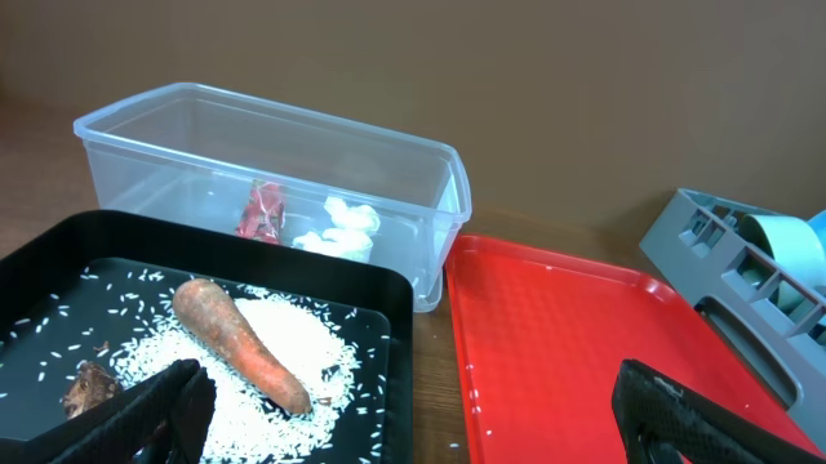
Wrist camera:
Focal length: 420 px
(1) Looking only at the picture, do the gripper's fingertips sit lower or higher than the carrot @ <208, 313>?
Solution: lower
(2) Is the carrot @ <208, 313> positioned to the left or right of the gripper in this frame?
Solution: left
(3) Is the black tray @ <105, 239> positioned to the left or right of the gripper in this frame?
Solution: left
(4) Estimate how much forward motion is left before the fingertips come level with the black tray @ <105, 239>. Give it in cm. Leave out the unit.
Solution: 22.9
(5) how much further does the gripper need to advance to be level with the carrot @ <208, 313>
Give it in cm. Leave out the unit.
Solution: 15.6
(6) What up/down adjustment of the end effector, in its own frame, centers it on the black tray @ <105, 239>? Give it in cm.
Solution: down by 8.0
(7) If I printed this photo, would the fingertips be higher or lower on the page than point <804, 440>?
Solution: higher
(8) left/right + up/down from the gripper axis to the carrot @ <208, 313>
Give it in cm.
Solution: left by 13.6; down by 9.9
